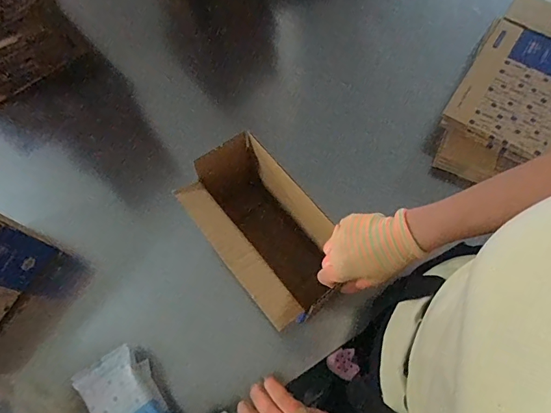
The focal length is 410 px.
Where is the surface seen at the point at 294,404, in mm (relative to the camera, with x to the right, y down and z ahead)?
(24, 248, 517)

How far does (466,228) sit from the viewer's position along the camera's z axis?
0.433 meters

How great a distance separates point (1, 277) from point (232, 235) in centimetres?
36.0

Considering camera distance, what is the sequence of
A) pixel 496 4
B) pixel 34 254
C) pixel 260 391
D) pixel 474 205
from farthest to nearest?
pixel 496 4 > pixel 34 254 > pixel 260 391 > pixel 474 205

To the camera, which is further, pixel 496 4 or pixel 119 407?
pixel 496 4

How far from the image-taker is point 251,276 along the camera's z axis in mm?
532

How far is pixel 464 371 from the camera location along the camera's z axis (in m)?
0.253

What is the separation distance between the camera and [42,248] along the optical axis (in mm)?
642

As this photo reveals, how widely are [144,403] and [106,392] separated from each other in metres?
0.054

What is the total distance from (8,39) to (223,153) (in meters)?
0.448

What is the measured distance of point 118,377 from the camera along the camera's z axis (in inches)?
22.31

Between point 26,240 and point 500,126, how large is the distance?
2.489ft

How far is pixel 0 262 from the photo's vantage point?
0.599 m

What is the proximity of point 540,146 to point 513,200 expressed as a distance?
309 millimetres

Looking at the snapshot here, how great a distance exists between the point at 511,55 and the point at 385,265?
0.488 metres

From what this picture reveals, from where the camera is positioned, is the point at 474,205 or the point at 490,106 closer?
the point at 474,205

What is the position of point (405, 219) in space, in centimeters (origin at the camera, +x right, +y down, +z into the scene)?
(14.7, 1.5, 46.4)

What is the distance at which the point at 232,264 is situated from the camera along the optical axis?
53.4cm

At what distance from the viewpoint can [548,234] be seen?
0.239 metres

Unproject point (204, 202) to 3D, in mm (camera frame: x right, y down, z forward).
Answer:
(-96, -6, 557)

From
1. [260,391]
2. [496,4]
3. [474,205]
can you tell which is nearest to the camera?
[474,205]

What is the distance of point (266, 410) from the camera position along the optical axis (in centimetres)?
52.0

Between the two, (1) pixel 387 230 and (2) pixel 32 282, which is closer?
(1) pixel 387 230
